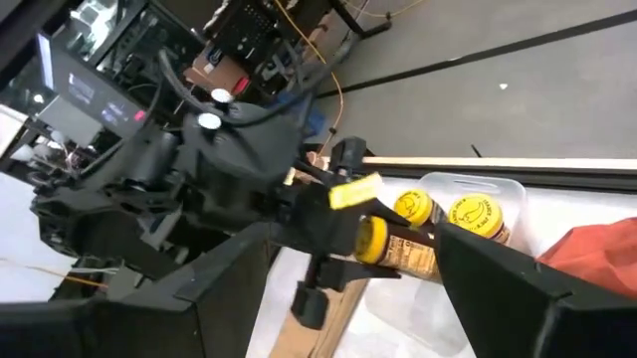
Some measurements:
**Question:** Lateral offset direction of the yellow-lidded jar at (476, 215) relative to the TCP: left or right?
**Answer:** Right.

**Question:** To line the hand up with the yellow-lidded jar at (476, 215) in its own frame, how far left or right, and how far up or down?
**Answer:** 13.7 cm right / 8.7 cm down.

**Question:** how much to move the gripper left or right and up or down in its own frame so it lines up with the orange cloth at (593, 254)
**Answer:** 24.9 cm right / 12.0 cm down.

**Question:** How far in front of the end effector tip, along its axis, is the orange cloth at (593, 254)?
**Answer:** Approx. 17.0 cm.

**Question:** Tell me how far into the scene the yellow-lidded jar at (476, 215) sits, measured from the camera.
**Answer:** Approx. 31.5 cm.

